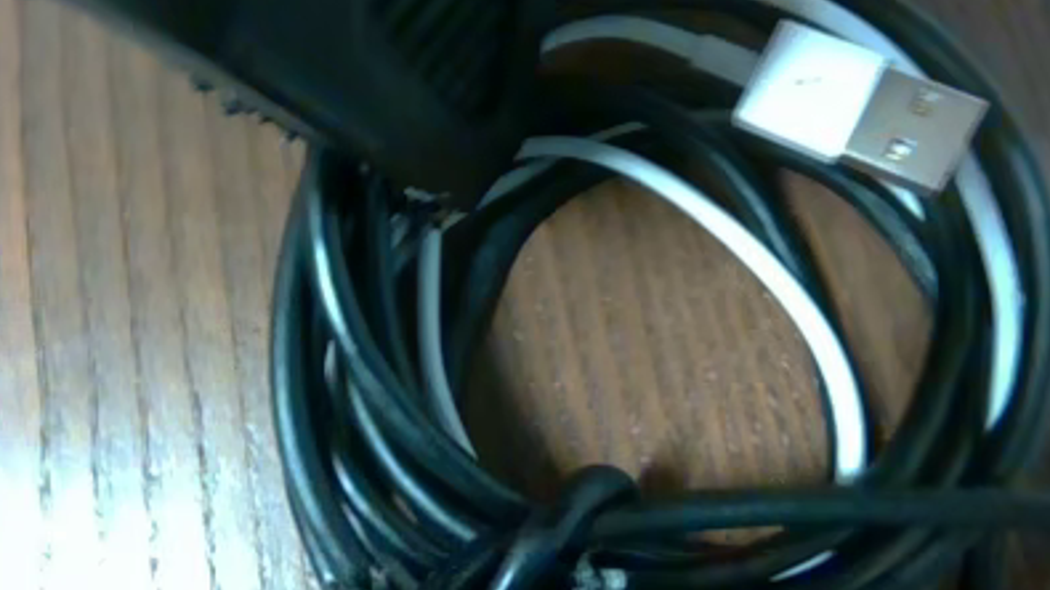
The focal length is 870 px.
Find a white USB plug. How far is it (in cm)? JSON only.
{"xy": [833, 102], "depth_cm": 10.2}
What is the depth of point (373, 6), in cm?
6.3
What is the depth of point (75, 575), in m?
0.120
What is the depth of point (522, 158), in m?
0.122
